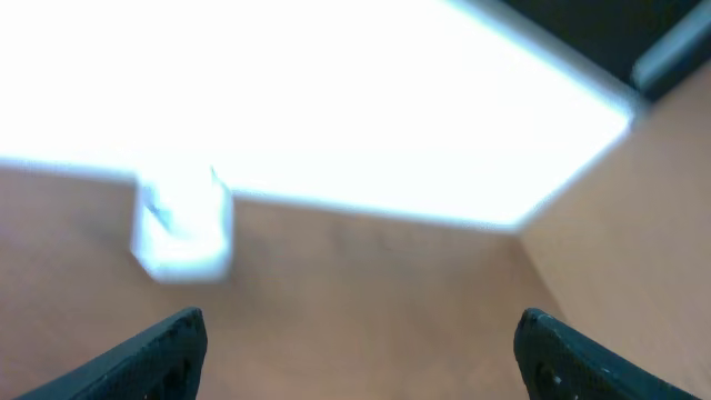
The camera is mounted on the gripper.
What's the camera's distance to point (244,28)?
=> Point (244,28) sits about 39.4 cm away.
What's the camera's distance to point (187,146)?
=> Point (187,146) sits about 49.4 cm away.
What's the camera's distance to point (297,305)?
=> Point (297,305) sits about 48.2 cm away.
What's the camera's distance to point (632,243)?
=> Point (632,243) sits about 70.6 cm away.
